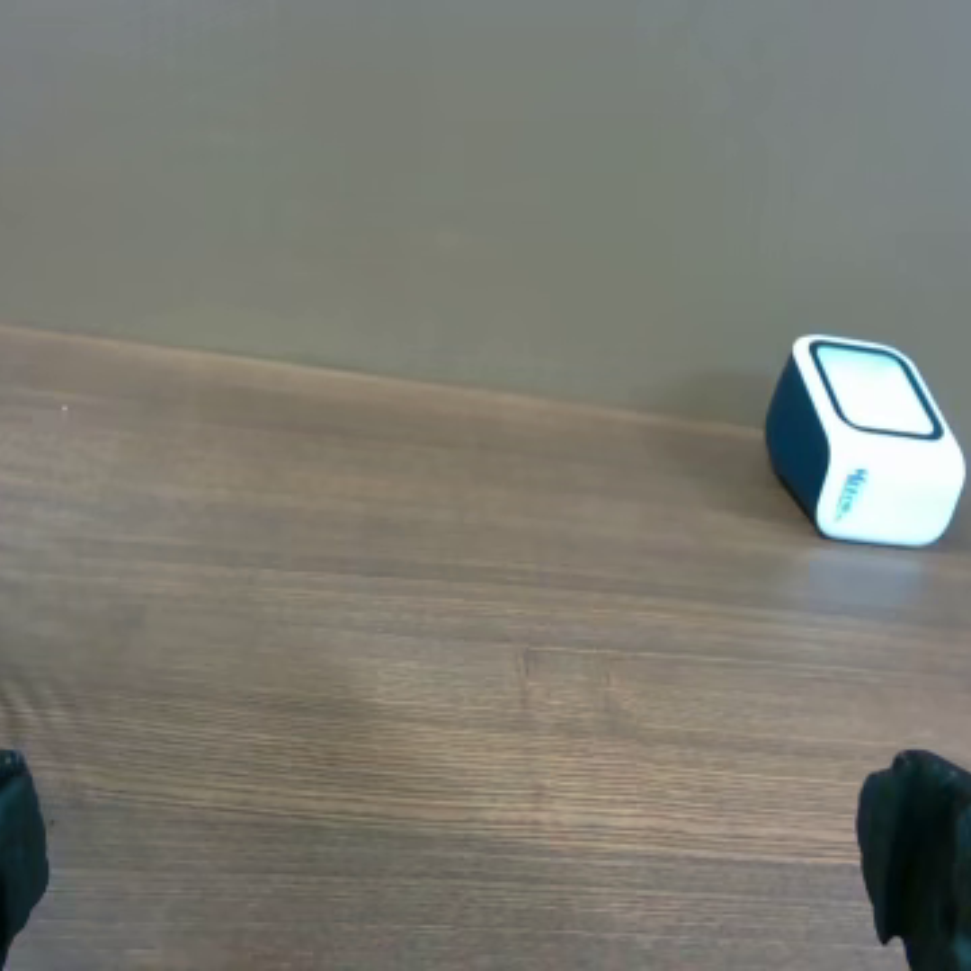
- Give your best guess for how wide the white barcode scanner is. Answer in a sentence.
- To grasp the white barcode scanner, the gripper must open about 116 mm.
- What's the distance to the white barcode scanner from the camera position? Answer in a sentence.
- The white barcode scanner sits 507 mm from the camera.
